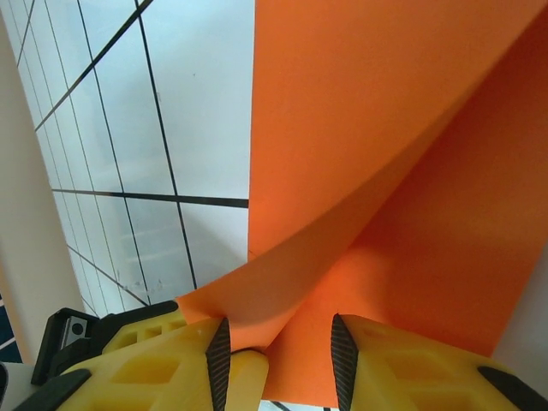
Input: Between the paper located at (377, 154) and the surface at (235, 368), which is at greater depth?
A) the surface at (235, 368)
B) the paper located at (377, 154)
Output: A) the surface at (235, 368)
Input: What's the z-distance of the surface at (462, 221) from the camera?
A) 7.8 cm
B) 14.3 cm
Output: A) 7.8 cm
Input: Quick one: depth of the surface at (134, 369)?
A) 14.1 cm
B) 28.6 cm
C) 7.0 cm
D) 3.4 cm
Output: C) 7.0 cm
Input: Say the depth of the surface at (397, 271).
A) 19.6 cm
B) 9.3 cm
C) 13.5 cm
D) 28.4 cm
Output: B) 9.3 cm
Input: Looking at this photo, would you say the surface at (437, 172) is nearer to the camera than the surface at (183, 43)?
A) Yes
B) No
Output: A) Yes
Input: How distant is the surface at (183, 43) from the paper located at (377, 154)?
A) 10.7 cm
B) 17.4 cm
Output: A) 10.7 cm
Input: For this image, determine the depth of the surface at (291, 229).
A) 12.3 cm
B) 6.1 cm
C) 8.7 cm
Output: A) 12.3 cm
